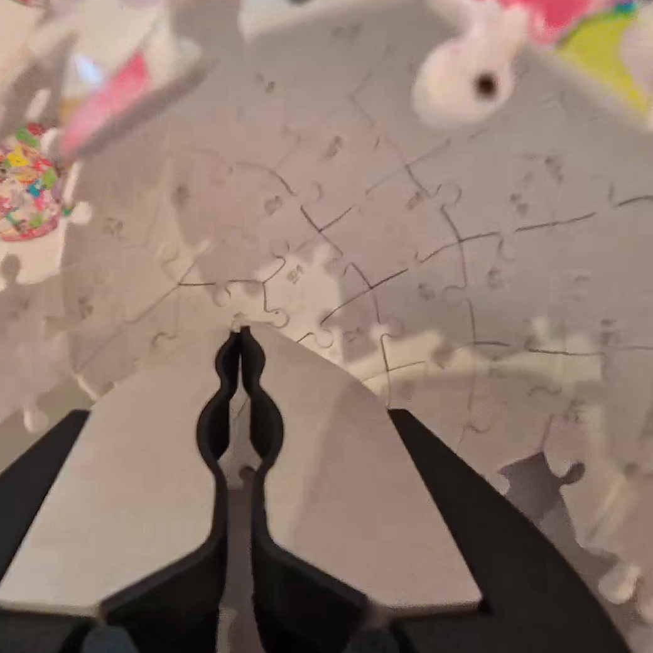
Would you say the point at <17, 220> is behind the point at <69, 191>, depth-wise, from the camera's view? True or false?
True

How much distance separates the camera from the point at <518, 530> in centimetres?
7.6

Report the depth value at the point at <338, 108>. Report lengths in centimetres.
9.2

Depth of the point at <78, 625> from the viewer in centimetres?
5.4

